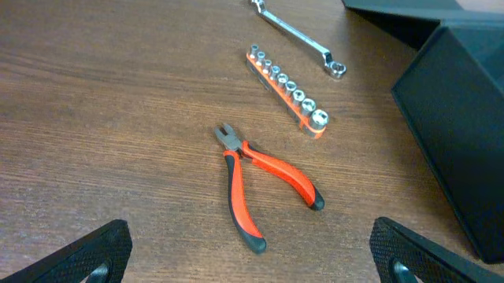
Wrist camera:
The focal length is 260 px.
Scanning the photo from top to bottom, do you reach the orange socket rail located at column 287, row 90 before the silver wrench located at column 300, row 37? No
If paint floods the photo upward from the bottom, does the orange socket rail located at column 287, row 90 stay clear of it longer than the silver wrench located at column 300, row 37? No
